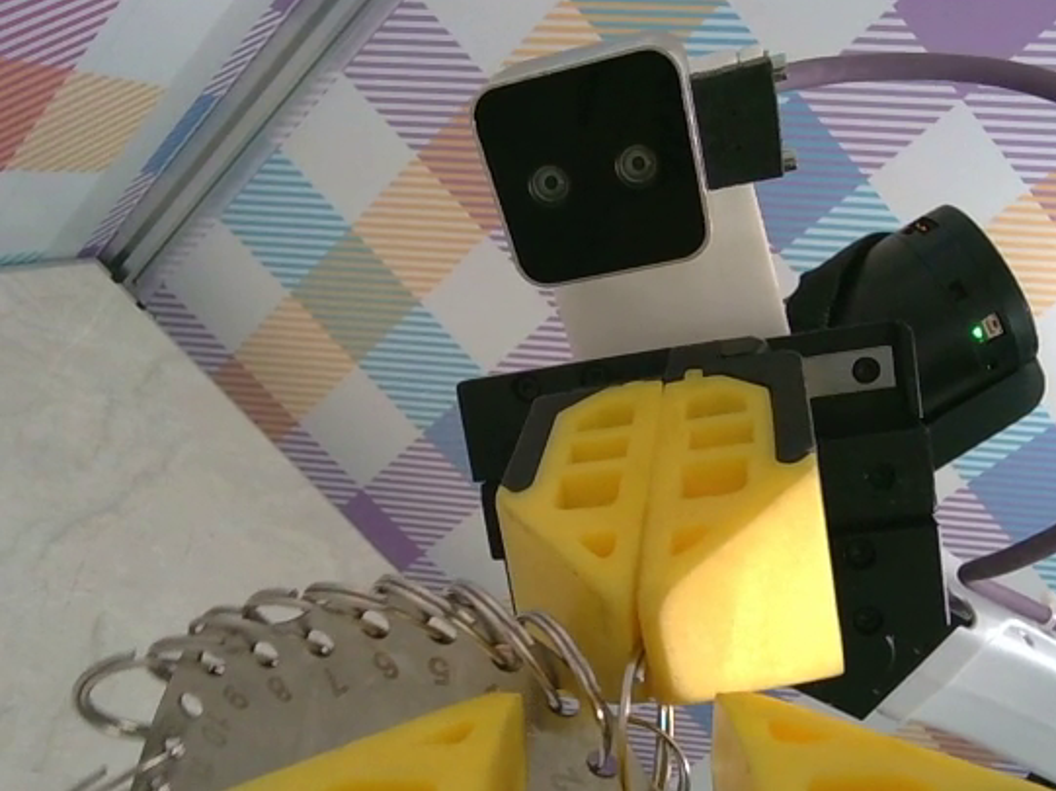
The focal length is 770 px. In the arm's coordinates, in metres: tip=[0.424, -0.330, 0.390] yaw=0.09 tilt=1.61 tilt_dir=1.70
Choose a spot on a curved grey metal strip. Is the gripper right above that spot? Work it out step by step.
Curved grey metal strip: at (256, 684)
Going straight down, the gripper lands at: (620, 732)
Gap right in the image ≈ -0.032 m
Gap up in the image ≈ 0.018 m
Image right, in the arm's axes = (cos(yaw), sin(yaw)) = (cos(0.09), sin(0.09)) = (0.996, 0.090)
Image up, in the arm's axes = (-sin(yaw), cos(yaw)) = (-0.090, 0.996)
Move = gap right · image right + gap up · image up = -0.032 · (0.996, 0.090) + 0.018 · (-0.090, 0.996) = (-0.033, 0.015) m
Target = tip + move = (0.424, -0.330) + (-0.033, 0.015) = (0.391, -0.315) m
Length of the move = √((-0.033)² + 0.015²) = 0.036 m
Lined up (within 0.02 m)? 0.036 ≥ 0.02, so no
